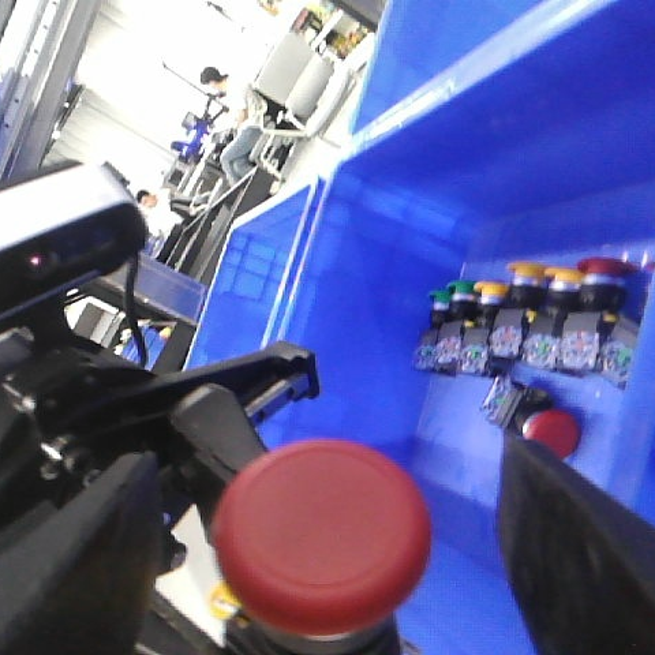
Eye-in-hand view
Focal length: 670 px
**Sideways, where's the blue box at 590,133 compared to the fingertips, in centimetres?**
Just about 16.3cm to the right.

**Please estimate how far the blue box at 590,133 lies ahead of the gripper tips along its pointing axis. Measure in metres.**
About 0.313m, forward only.

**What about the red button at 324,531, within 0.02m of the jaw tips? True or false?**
true

